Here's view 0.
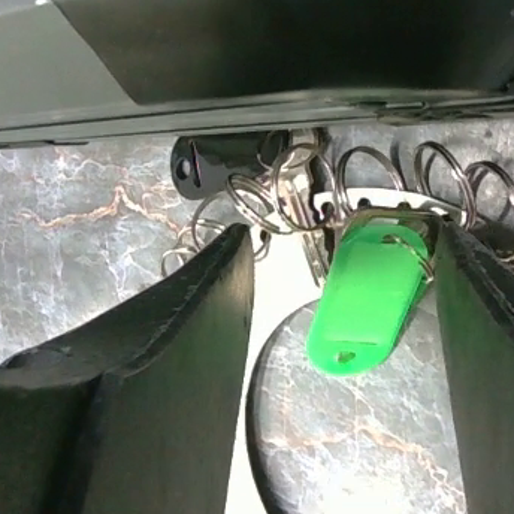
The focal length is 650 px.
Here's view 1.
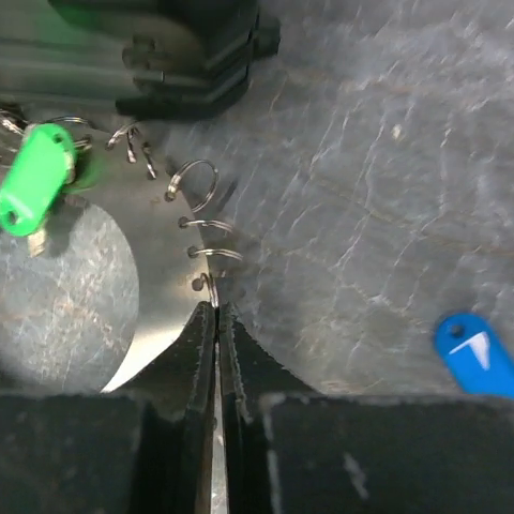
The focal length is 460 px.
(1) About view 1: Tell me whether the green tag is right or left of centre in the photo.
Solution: left
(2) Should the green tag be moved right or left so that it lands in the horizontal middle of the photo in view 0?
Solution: left
